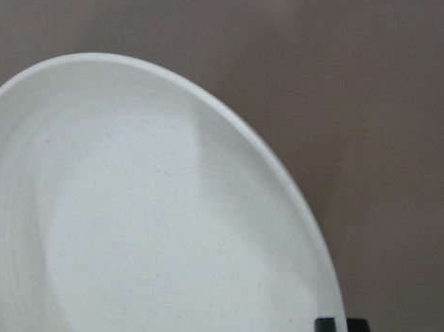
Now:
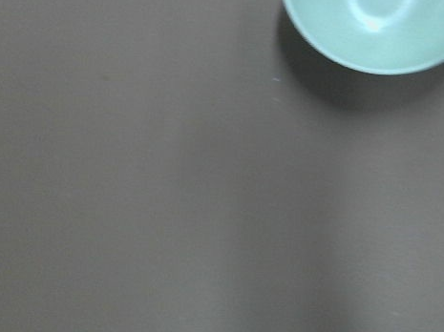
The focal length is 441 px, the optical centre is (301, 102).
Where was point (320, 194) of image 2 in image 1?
out of view
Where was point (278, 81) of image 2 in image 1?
out of view
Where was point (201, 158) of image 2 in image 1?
out of view
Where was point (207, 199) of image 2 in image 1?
out of view
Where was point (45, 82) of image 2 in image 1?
out of view
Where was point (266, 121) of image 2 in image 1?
out of view
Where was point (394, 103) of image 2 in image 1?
out of view
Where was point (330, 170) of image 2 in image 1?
out of view
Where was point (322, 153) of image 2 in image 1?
out of view
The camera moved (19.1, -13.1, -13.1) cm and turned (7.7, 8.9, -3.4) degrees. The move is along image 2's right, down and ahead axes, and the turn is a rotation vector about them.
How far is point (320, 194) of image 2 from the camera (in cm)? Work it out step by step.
In image 1: out of view, so can't triangulate
Depth ≈ 29.8 cm
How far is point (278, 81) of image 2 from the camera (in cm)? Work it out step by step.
In image 1: out of view, so can't triangulate
Depth ≈ 30.8 cm
